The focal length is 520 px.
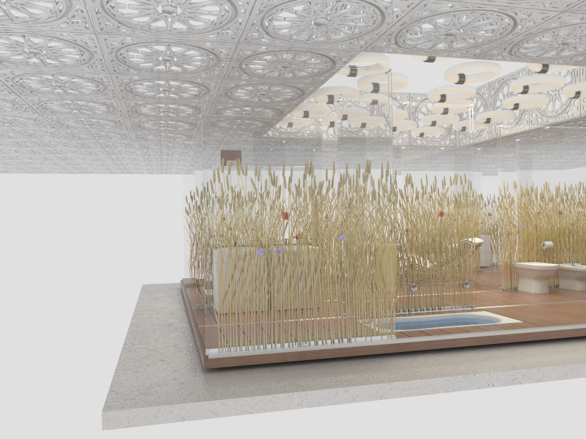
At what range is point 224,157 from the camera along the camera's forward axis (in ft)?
15.0

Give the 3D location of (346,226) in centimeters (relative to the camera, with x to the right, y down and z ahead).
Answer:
(50, 7, 484)

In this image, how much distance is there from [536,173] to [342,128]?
4864 millimetres

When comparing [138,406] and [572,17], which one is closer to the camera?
[138,406]

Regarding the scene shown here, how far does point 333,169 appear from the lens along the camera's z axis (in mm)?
4811

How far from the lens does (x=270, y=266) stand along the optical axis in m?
4.66

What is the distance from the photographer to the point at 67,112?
298 inches

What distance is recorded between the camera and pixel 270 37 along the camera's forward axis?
462 centimetres

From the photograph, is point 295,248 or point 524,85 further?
point 524,85

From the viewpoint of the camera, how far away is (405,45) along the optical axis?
4.88 meters

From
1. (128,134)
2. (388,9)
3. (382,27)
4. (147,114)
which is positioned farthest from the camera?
(128,134)

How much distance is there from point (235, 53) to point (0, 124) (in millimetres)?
5403

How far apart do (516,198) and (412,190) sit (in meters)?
2.73

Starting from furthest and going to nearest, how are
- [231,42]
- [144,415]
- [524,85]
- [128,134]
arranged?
[128,134]
[524,85]
[231,42]
[144,415]

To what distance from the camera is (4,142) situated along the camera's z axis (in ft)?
33.5

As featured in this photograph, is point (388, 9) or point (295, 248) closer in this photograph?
point (388, 9)

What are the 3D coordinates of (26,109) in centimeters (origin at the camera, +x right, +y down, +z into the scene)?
(-378, -156, 737)

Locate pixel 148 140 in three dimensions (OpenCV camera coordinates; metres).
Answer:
(-2.90, -1.57, 10.36)

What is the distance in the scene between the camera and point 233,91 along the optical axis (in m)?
4.58

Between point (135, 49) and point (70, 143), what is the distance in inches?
250

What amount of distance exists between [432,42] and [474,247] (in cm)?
270

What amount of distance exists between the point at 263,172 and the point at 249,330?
1418mm

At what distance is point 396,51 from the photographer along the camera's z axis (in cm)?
504
